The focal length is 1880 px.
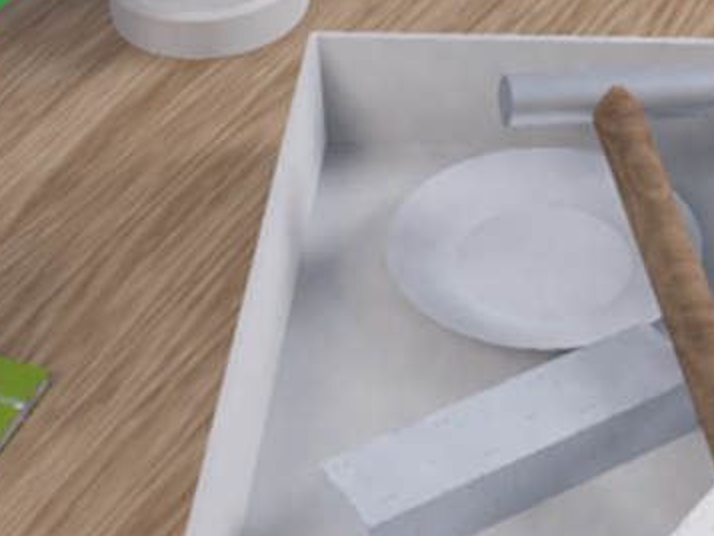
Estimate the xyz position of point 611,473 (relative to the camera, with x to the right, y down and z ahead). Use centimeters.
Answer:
(11.7, 9.4, 86.7)

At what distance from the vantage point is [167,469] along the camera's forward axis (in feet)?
2.918

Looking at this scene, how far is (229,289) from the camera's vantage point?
38.82 inches

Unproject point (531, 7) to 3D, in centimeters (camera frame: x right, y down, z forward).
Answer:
(10.9, -16.4, 117.7)

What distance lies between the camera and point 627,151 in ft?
3.009

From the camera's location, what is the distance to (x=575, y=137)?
1053 millimetres

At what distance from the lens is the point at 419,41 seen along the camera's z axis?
1023 millimetres

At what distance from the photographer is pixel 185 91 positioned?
112.8cm

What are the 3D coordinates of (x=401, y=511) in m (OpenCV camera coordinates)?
(0.019, 0.104, 0.808)

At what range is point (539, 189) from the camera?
1.017 meters

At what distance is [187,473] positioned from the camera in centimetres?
88.7

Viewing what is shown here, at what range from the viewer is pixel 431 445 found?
2.743 ft
